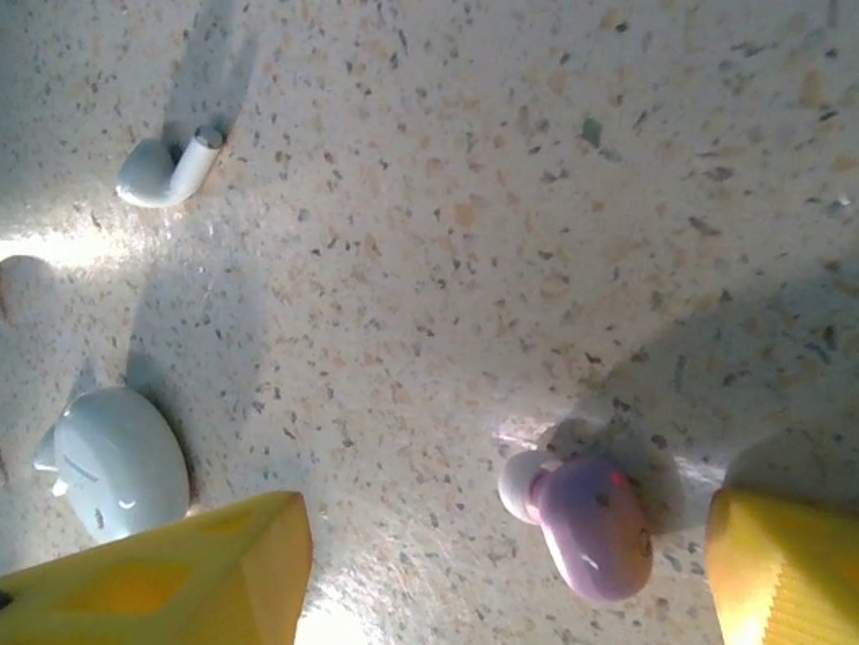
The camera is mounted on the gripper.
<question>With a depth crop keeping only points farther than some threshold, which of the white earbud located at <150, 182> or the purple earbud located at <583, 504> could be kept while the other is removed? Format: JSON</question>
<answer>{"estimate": "the white earbud"}</answer>
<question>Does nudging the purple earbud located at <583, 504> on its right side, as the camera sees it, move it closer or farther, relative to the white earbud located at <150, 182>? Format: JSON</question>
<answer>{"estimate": "closer"}</answer>
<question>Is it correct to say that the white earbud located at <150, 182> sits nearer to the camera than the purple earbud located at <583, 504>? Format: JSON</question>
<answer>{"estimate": "no"}</answer>
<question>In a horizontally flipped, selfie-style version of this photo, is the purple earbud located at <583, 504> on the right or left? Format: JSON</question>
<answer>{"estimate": "left"}</answer>
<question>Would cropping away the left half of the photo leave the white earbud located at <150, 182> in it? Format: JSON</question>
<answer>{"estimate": "no"}</answer>
